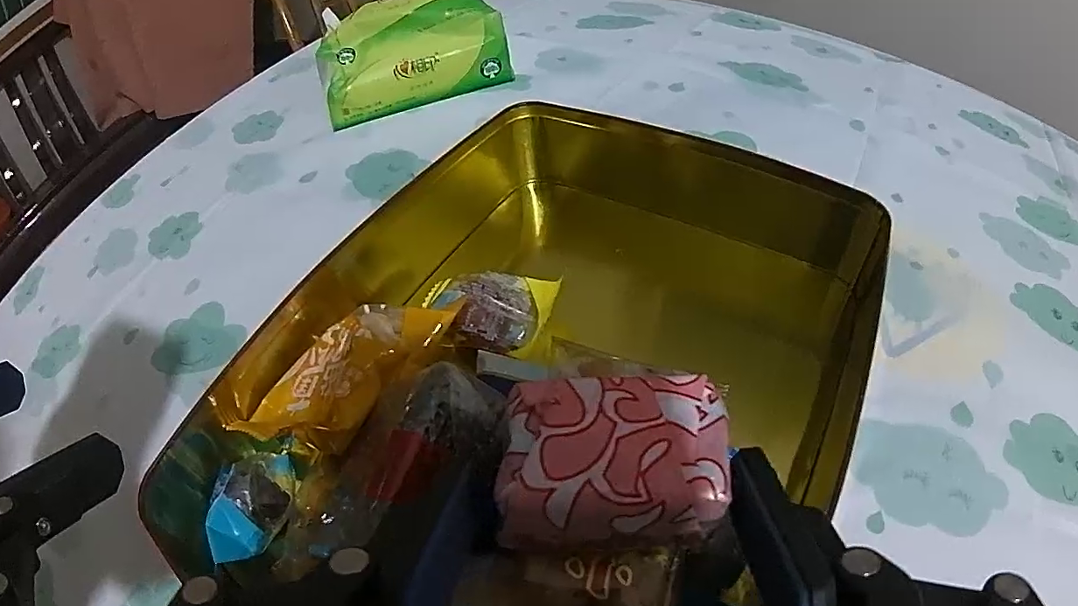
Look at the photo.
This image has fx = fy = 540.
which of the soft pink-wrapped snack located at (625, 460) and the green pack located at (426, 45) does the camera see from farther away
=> green pack
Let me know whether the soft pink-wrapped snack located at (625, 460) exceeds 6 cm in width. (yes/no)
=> No.
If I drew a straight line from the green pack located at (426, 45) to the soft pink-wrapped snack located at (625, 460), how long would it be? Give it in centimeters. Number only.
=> 32
